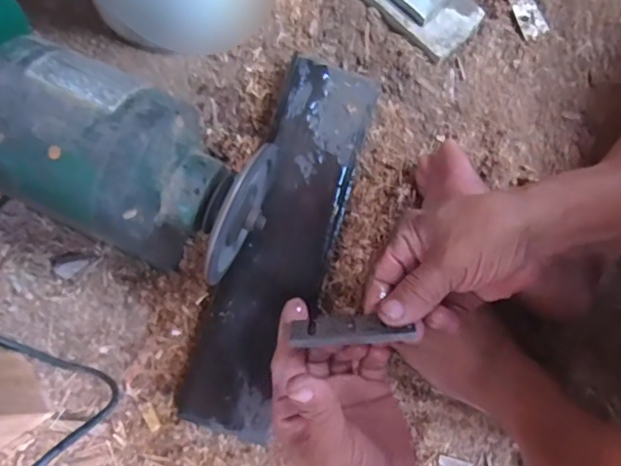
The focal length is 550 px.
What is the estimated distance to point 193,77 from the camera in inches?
23.90

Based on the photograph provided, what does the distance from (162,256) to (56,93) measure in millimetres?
205

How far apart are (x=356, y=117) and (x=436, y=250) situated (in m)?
0.252

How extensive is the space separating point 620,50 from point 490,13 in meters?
0.152

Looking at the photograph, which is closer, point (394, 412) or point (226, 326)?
point (394, 412)

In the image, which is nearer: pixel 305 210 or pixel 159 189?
pixel 159 189

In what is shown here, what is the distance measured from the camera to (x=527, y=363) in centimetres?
49.6

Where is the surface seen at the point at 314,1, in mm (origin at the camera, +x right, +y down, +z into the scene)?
(4, -263, 629)

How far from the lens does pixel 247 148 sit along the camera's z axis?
0.572 metres

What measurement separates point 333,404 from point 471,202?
15.2 centimetres

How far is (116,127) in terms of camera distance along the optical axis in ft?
1.287

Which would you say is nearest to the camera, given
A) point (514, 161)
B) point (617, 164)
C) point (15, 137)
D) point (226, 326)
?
point (617, 164)

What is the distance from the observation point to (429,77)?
0.611 metres

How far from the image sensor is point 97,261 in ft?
1.819

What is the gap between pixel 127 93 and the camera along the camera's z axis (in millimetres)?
411

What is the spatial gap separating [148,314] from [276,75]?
291 millimetres

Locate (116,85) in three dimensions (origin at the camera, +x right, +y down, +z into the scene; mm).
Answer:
(-146, -110, 413)

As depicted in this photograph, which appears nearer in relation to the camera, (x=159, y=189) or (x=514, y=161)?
(x=159, y=189)

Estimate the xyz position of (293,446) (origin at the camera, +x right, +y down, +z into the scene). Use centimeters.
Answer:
(-1.2, 14.5, 37.4)

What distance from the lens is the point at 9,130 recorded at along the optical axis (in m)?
0.390

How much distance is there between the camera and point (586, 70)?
0.625 metres

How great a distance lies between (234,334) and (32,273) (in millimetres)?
212

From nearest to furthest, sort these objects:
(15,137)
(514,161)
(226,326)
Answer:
(15,137), (226,326), (514,161)
